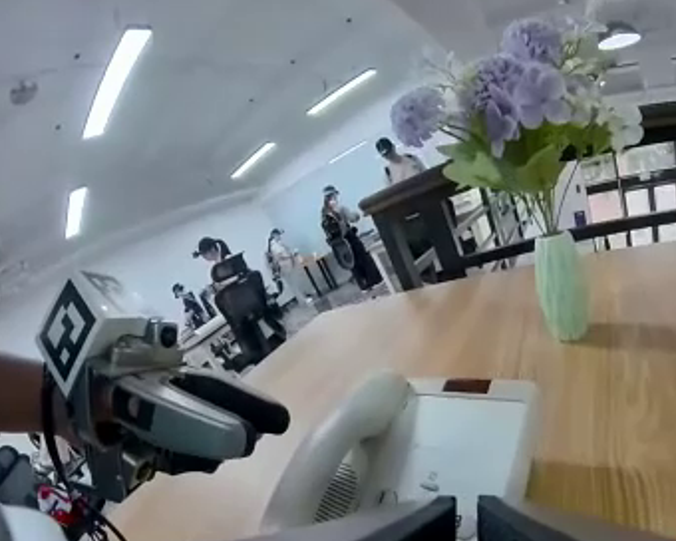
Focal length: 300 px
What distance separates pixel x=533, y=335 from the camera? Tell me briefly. Its depth is about 30.8 centimetres.
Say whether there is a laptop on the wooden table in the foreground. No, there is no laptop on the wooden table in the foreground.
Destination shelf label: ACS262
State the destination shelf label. The destination shelf label is ACS262.
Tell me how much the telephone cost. I can't tell what the telephone cost from the photo.
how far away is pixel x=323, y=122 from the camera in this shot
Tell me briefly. Estimated at 551.6 centimetres.
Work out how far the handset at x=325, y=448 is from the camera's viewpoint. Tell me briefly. The handset at x=325, y=448 sits about 19.6 centimetres away.
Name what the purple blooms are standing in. A pale green vase
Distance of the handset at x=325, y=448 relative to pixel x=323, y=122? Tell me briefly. Best guess: 599.0 centimetres.
